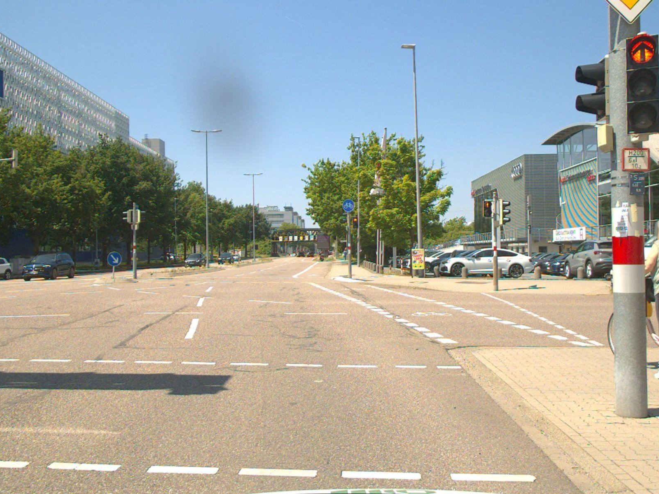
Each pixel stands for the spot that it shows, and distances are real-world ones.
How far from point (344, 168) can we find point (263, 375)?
5883cm

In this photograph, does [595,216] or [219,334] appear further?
[595,216]

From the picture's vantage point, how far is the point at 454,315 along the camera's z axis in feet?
46.2

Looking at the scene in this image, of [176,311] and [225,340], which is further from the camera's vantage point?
[176,311]

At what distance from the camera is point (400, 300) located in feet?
59.3

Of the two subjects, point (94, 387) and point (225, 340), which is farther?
point (225, 340)

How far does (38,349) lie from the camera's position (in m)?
9.76

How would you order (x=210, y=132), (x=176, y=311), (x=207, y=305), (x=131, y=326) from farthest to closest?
(x=210, y=132) > (x=207, y=305) > (x=176, y=311) > (x=131, y=326)

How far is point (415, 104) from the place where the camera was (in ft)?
98.9

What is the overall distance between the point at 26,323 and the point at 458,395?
9673mm

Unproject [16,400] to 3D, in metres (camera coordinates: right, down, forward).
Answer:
(-3.02, 1.41, 6.52)

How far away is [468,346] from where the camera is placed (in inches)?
396

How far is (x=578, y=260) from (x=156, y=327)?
2205 cm

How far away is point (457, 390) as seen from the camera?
7.12 meters

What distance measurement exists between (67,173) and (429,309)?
195 feet

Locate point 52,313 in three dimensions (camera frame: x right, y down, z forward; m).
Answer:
(-6.24, 1.42, 15.20)

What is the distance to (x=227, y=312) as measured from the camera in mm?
15089

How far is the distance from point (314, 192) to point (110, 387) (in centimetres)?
7215

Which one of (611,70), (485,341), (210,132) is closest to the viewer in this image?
(611,70)

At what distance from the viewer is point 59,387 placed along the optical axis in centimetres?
710

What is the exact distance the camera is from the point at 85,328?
1231cm

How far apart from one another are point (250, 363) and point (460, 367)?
2667 millimetres

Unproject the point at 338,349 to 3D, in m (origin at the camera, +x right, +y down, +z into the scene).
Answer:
(0.13, 1.42, 9.68)
